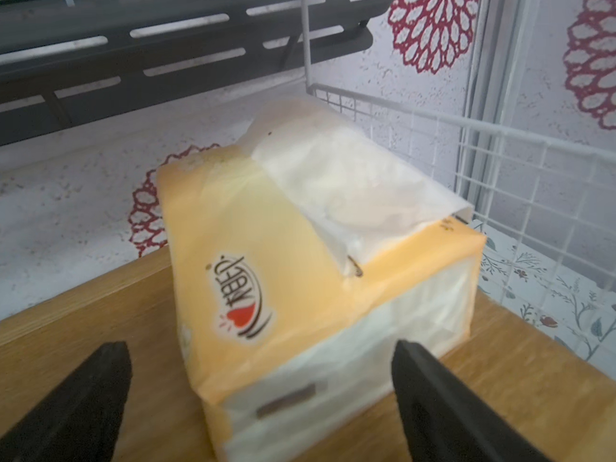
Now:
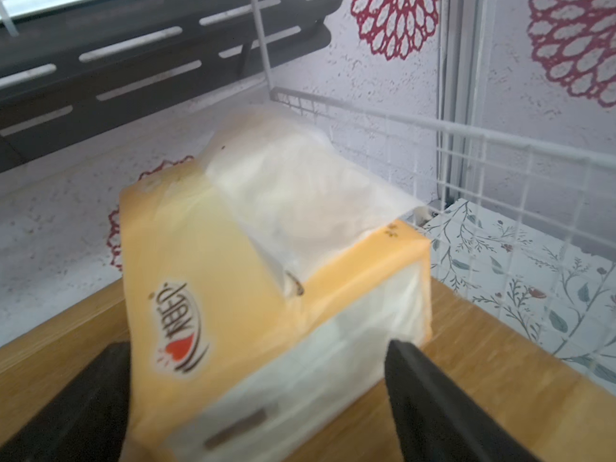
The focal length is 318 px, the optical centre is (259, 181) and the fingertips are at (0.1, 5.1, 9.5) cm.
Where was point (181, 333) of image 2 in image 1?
[242, 302]
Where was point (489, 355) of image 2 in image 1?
[526, 359]
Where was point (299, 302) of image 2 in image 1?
[359, 283]
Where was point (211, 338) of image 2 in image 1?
[272, 308]
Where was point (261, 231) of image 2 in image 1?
[316, 214]
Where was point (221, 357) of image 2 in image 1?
[283, 327]
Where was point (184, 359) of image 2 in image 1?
[247, 326]
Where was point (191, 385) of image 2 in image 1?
[254, 351]
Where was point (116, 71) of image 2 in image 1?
[165, 49]
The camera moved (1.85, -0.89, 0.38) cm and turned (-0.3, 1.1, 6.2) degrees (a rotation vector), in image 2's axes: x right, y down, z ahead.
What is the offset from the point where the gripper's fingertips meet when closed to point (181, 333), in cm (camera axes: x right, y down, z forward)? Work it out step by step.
Match in image 1: (242, 302)
Lens distortion: small
With the camera's turn undone = (242, 302) rotated by (0.3, -1.1, -6.2) degrees = (249, 302)
Disparity in x = 249 - 181 = 68 px
Pixels from centre = 249 - 259 = -10 px
Depth = (focal length * move right - pixels from centre * move ahead) / disparity = (318 * 1.85 - (-10) * 0.38) / 68 = (588.3 - (-3.8)) / 68 = 592.1 / 68 = 8.7 cm
Right of the camera ≈ -2.1 cm
Down from the camera ≈ 3.9 cm
Offset = (right, down, depth) - fingertips = (-2.1, 3.9, 8.7) - (0.1, 5.1, 9.5) = (-2.2, -1.2, -0.8) cm
Would closing now pinch that exact spot? maybe
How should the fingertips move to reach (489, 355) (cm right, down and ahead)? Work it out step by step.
Match in image 1: (526, 359)
Lens distortion: small
With the camera's turn undone = (526, 359) rotated by (0.3, -1.1, -6.2) degrees = (532, 325)
Disparity in x = 532 - 489 = 43 px
Pixels from centre = 532 - 259 = 273 px
Depth = (focal length * move right - pixels from centre * move ahead) / disparity = (318 * 1.85 - 273 * 0.38) / 43 = (588.3 - 103.74) / 43 = 484.56 / 43 = 11.3 cm
Right of the camera ≈ 8.2 cm
Down from the camera ≈ 5.8 cm
Offset = (right, down, depth) - fingertips = (8.2, 5.8, 11.3) - (0.1, 5.1, 9.5) = (8.1, 0.7, 1.8) cm
Would closing now pinch that exact spot? no
